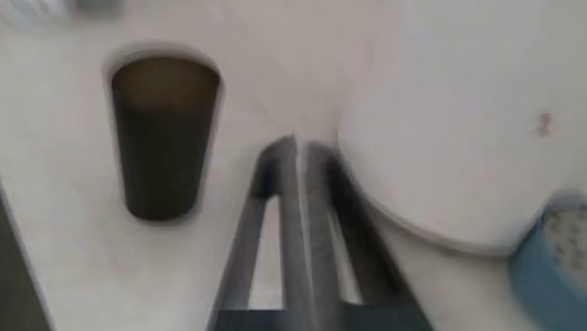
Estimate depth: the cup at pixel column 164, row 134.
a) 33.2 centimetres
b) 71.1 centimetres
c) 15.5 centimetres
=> a
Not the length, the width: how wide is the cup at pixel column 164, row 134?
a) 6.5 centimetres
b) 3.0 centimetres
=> a
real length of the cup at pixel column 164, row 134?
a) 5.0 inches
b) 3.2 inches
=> a
